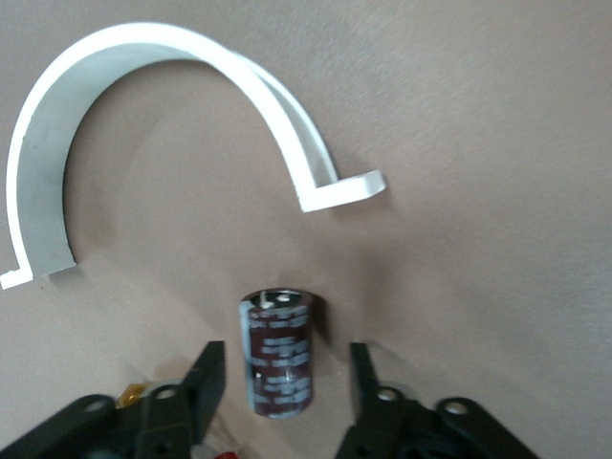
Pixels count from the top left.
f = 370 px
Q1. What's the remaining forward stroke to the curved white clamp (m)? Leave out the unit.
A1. 0.007

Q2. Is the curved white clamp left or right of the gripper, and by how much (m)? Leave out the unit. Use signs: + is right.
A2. -0.077

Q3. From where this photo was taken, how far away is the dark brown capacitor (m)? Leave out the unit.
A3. 0.147

